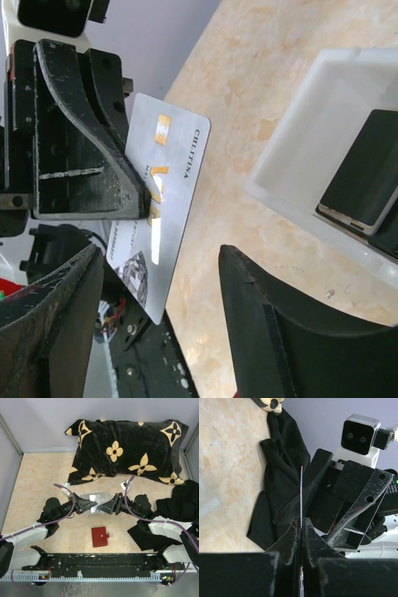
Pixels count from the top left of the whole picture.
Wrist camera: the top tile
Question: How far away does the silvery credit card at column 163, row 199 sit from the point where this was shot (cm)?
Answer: 14.0

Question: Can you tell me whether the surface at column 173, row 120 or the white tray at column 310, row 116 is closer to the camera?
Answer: surface at column 173, row 120

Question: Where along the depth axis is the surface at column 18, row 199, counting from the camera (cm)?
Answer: 19.5

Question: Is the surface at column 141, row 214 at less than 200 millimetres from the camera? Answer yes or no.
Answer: Yes.

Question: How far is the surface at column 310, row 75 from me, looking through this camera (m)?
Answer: 0.272

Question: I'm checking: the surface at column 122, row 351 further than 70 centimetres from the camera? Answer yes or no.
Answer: No.

